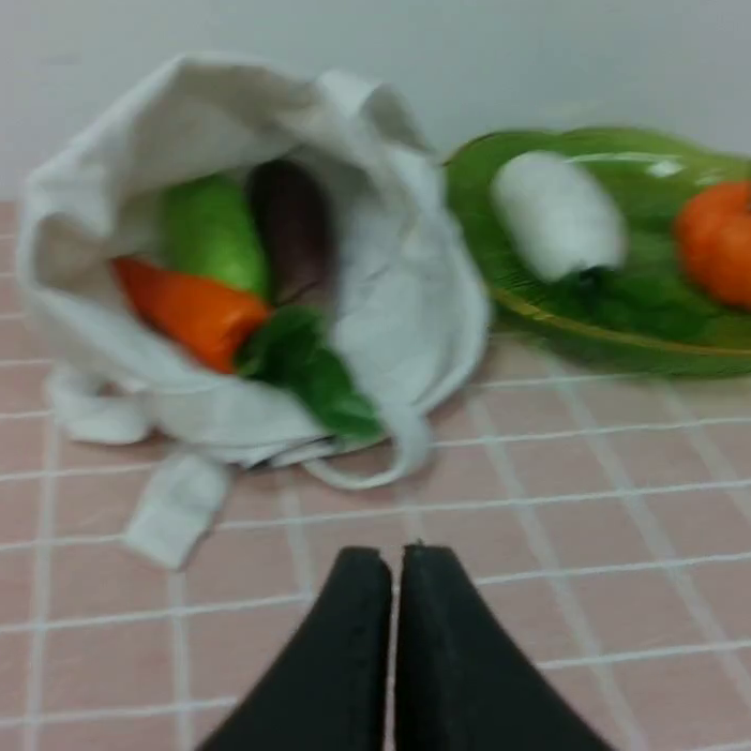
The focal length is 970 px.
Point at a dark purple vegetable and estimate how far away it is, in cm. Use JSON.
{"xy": [290, 206], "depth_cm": 48.6}
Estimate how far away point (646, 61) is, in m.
0.611
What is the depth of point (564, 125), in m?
0.627
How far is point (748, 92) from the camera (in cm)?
64.5
